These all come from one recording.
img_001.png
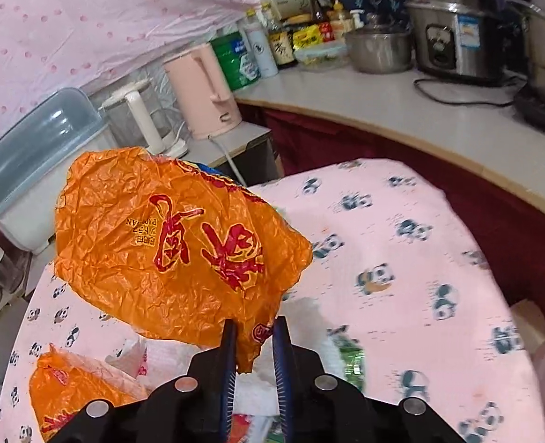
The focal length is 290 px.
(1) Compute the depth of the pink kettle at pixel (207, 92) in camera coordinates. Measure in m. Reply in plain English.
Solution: Somewhere near 0.662 meters.
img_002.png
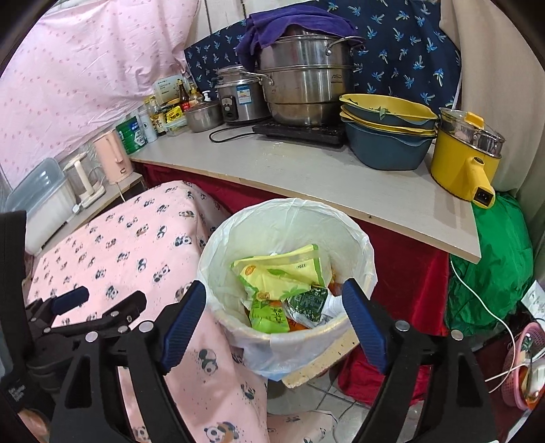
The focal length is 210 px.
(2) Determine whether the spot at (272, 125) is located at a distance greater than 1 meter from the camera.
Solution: No.
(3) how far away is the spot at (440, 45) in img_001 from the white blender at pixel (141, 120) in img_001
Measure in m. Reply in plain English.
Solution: Straight line: 0.693 meters.
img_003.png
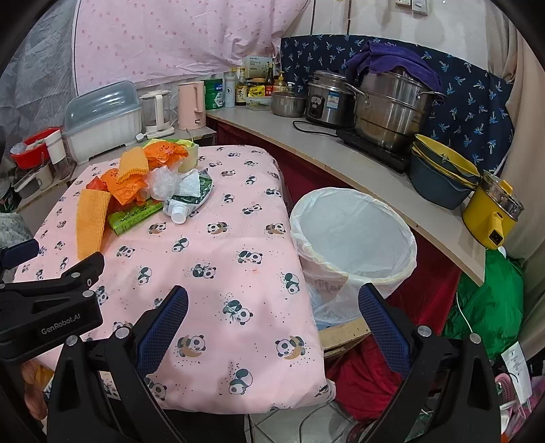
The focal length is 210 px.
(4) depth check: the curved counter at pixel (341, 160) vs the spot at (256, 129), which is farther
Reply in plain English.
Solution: Farther: the spot at (256, 129)
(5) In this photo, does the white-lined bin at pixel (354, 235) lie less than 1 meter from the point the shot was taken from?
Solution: Yes.
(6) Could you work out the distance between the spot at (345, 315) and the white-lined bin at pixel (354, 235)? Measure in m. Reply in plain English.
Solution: The distance is about 0.227 meters.
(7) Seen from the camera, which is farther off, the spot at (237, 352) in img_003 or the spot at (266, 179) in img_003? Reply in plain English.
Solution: The spot at (266, 179) in img_003 is the farther one.
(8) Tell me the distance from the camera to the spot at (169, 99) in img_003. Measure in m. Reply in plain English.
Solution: I'd estimate 0.825 meters.
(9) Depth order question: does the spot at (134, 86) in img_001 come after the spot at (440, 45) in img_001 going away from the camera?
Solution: Yes.
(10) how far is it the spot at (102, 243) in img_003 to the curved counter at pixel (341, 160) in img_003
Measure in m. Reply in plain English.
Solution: I'd say 0.621 meters.
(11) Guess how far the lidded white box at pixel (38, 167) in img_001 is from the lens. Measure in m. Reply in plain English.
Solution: Roughly 0.498 meters.
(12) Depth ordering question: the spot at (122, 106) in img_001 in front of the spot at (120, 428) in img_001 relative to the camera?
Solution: No.
